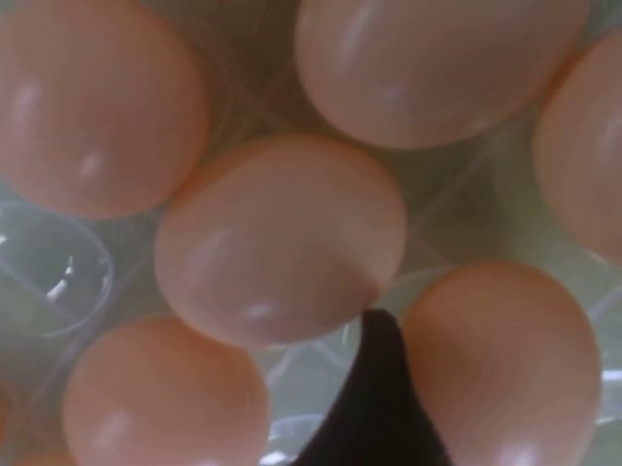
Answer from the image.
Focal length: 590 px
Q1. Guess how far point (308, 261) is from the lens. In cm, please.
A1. around 10.5 cm

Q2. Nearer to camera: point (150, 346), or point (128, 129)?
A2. point (128, 129)

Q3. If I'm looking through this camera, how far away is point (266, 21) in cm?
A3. around 11.7 cm

